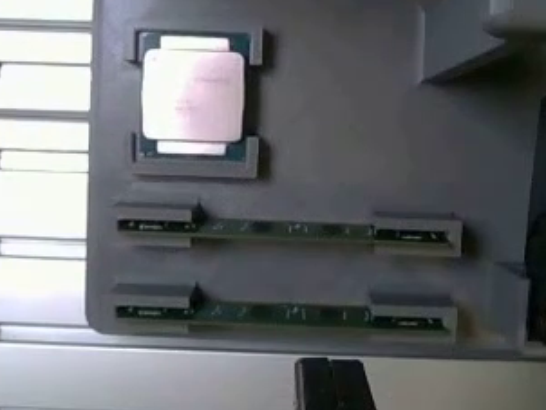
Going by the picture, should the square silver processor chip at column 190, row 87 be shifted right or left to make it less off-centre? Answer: right
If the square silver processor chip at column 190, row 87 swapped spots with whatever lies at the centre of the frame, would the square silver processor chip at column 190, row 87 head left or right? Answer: right
